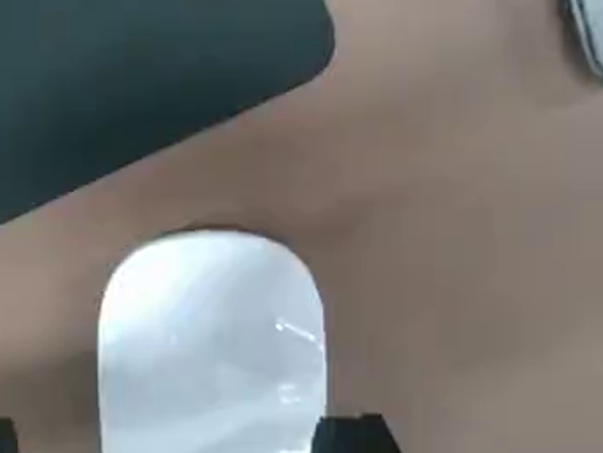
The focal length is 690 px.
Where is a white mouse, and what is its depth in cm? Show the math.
Location: (211, 317)
Endpoints: (100, 409), (323, 409)
Size in pixels = 323 − 100 = 223 px
True size ≈ 5.9 cm
Distance = focal length × true size / size in pixels = 690 × 5.9 / 223 = 18.3 cm
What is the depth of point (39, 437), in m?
0.201
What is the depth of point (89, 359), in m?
0.193
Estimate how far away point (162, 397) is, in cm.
17.9
